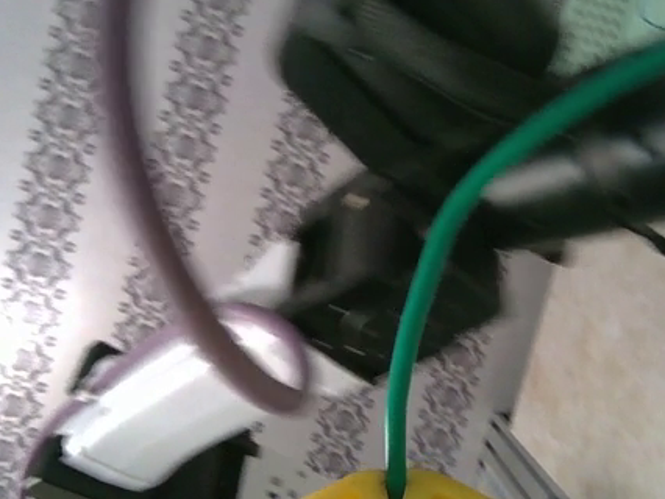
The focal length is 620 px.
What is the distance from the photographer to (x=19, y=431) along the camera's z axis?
79.0 centimetres

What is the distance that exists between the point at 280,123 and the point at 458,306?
593 mm

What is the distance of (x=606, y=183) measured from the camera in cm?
16.8

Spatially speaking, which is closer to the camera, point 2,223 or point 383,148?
point 383,148

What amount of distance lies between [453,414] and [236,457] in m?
0.478

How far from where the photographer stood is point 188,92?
753 millimetres

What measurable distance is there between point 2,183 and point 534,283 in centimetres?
66.5

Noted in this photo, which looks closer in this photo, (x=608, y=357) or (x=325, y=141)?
(x=608, y=357)

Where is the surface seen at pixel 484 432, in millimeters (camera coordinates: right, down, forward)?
(209, 252, 820)

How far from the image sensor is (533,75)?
6.28 inches

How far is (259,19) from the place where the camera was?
74.9cm

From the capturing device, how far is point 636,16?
26.50 inches

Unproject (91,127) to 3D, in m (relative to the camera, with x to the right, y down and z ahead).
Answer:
(-0.280, -0.143, 0.752)

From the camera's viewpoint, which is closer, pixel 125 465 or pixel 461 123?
pixel 461 123

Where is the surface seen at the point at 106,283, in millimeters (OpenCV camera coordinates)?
(-272, 41, 774)

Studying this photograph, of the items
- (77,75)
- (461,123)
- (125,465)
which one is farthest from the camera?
(77,75)

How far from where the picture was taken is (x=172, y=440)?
0.314 meters

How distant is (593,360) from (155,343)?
0.456m

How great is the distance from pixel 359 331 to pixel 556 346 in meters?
0.532

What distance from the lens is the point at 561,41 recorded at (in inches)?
6.42

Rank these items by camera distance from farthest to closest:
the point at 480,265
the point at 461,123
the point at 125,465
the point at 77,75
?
1. the point at 77,75
2. the point at 125,465
3. the point at 480,265
4. the point at 461,123

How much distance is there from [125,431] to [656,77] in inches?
11.03

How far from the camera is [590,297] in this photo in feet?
2.081
